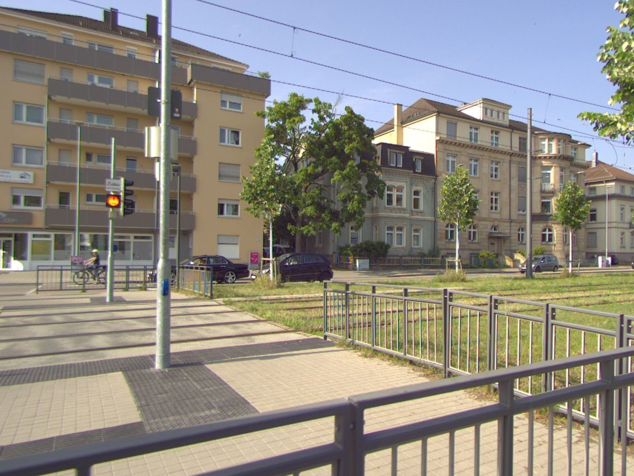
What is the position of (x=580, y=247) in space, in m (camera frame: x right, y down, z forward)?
(37.05, 1.28, 60.35)

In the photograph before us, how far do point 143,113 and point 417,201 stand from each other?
1719 inches

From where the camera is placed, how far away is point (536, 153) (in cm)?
5497

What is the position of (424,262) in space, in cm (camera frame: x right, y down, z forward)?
(1050, 229, 4272)

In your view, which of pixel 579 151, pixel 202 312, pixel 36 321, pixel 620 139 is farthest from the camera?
pixel 579 151

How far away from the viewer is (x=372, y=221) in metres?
43.8

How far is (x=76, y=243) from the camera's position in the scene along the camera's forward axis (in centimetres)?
3262

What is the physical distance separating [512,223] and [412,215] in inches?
631

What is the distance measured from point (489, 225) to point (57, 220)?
43936 mm

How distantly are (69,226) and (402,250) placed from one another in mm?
28650

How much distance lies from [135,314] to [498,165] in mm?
50914

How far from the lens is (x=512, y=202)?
2124 inches

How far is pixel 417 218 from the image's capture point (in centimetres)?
4693

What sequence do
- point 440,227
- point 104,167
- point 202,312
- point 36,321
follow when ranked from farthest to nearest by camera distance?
point 440,227 → point 104,167 → point 202,312 → point 36,321

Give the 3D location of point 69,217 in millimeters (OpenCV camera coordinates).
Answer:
(-16522, -1296, 31107)

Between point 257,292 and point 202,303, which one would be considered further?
point 257,292

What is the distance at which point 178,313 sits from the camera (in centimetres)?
1052

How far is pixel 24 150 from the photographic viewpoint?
104 ft

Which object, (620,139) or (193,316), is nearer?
(620,139)

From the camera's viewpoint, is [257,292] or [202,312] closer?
[202,312]

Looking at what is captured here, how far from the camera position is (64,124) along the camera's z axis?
1220 inches

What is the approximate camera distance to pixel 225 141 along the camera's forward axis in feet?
119

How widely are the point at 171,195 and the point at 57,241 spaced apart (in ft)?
27.0
